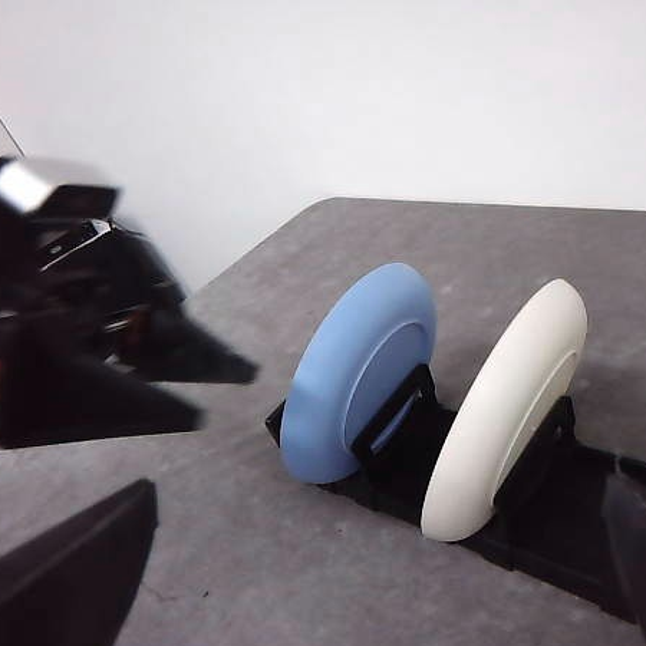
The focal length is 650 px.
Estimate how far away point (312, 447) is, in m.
0.481
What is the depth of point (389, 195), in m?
1.044
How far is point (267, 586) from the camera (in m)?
0.526
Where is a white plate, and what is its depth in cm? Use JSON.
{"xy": [513, 404], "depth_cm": 36.6}
